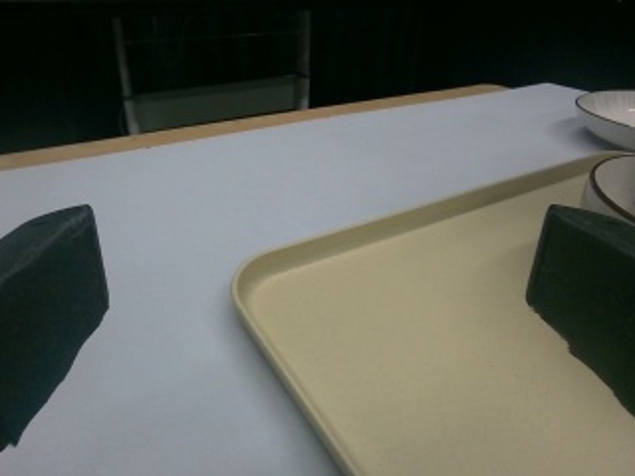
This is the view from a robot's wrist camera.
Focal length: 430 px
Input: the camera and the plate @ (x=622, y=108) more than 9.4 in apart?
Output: yes
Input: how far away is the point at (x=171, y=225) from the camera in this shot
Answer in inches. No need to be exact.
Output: 11
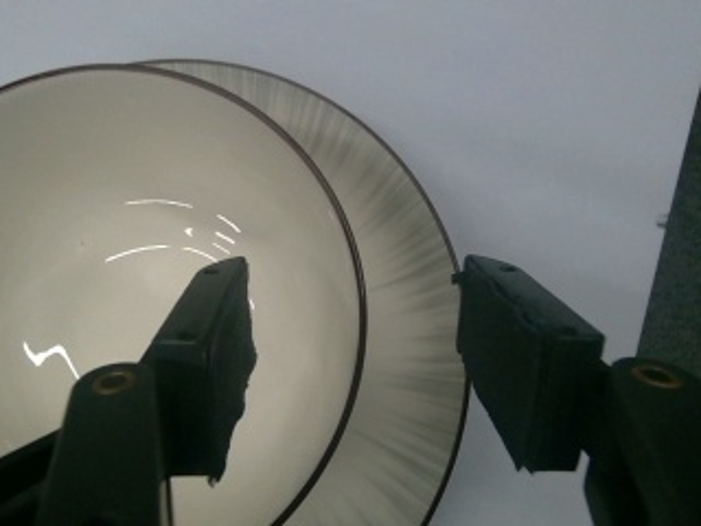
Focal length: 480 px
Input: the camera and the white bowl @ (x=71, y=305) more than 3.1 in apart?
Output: yes
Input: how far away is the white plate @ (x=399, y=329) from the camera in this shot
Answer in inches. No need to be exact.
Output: 6
